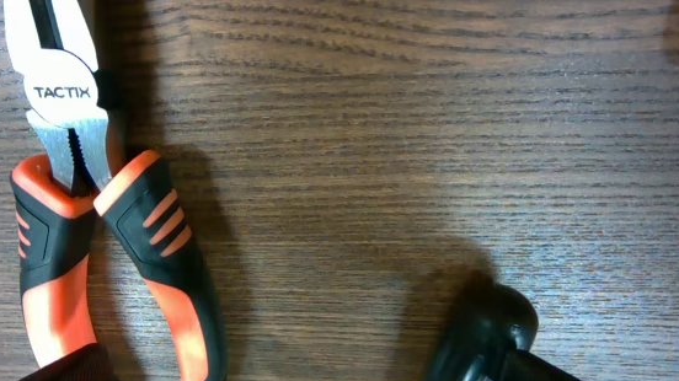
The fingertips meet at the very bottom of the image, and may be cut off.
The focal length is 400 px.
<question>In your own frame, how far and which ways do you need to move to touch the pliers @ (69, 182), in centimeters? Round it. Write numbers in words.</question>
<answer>five centimetres left, four centimetres up, one centimetre forward</answer>
